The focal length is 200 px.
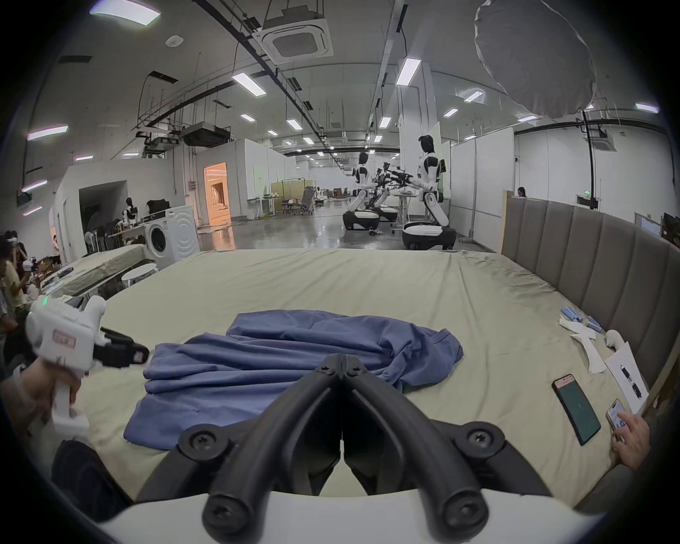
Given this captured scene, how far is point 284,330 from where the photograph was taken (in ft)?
1.266

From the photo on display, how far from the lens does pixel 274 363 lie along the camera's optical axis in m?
0.315

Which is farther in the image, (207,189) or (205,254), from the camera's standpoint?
(207,189)

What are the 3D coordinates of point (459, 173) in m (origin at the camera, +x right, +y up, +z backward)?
(2.306, 1.909, -3.130)

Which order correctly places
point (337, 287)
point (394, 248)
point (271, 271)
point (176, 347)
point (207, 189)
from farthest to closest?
1. point (207, 189)
2. point (394, 248)
3. point (271, 271)
4. point (337, 287)
5. point (176, 347)

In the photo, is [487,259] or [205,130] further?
[205,130]

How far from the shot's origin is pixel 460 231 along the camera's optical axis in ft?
11.231

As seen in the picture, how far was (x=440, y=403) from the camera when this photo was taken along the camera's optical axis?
0.244 metres

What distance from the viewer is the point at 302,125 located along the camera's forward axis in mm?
6556

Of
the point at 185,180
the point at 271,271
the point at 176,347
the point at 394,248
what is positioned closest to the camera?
the point at 176,347

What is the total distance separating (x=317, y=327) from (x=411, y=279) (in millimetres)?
404

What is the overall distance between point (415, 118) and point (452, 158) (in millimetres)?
2627

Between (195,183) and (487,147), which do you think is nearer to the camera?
(487,147)

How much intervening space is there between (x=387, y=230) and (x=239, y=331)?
155.56 inches

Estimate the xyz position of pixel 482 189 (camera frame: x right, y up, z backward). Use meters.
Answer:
(2.252, 1.308, -2.482)

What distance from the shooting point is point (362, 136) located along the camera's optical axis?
6.967 metres

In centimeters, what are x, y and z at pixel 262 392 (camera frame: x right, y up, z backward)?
(-12.3, -19.1, -26.8)

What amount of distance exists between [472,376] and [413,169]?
6.216m

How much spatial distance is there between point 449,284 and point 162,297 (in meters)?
1.060

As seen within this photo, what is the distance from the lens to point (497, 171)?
2.015 meters

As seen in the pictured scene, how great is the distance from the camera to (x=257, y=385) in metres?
0.275

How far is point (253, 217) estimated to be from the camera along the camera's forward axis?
6925 millimetres

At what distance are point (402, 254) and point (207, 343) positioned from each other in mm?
892
